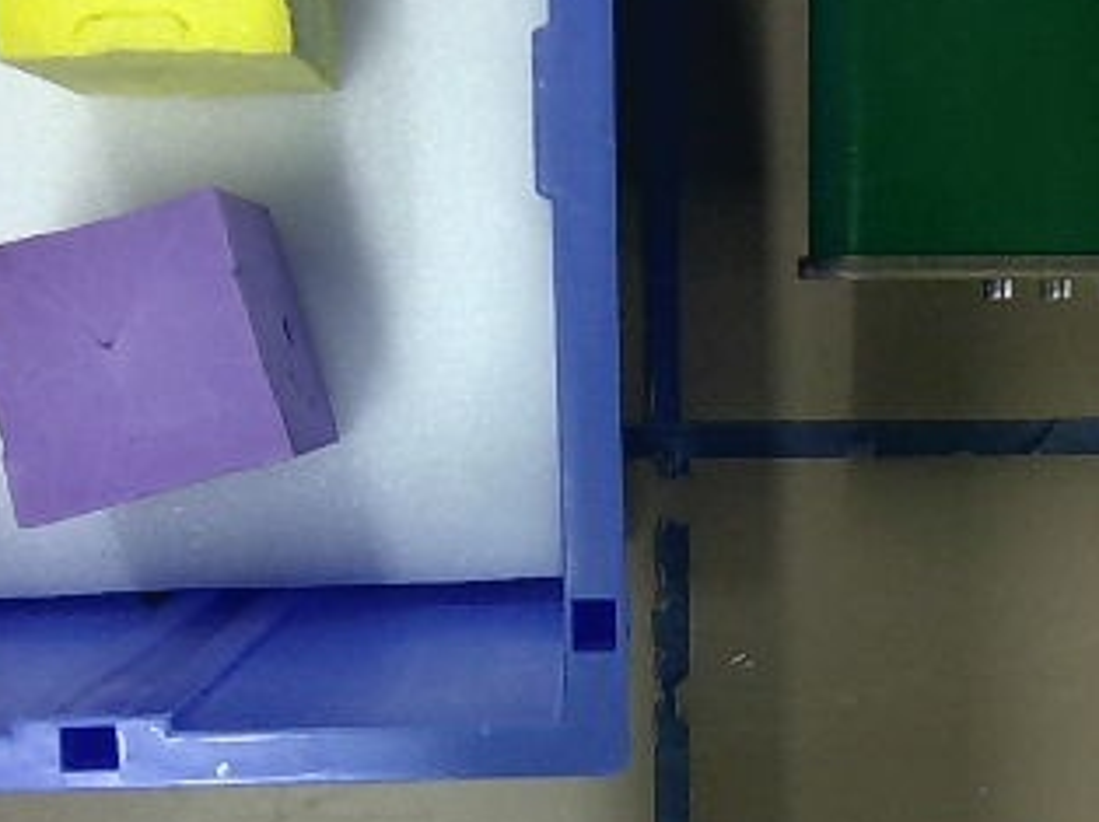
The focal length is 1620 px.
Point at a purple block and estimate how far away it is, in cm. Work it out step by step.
Location: (141, 341)
Opposite edges: (107, 223), (177, 487)
Span in the image = √((177 − 107)² + (487 − 223)²) = 273 px
Physical span ≈ 5.5 cm
Depth = focal length × physical span ÷ span in the image = 1620 × 5.5 ÷ 273 = 32.6 cm
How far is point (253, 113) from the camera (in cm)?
38.3
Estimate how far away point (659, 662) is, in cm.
44.0
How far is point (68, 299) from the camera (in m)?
0.331
